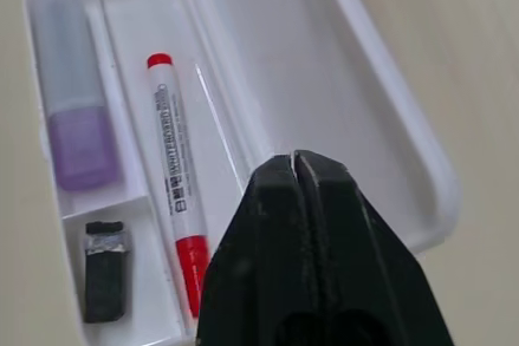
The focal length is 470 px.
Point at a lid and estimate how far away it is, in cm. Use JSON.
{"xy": [306, 72], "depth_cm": 18.1}
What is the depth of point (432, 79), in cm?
28.1
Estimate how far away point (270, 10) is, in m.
0.200
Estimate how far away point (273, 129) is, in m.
0.218
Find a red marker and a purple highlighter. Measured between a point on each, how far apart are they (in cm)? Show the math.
Red marker: at (188, 223), depth ≈ 20.5 cm
Purple highlighter: at (80, 132), depth ≈ 21.2 cm
Difference across the image ≈ 6.4 cm
Depth difference = 21.2 − 20.5 = 0.7 cm
Distance = √(difference across the image² + depth difference²) = √(6.4² + 0.7²) = 6.4 cm
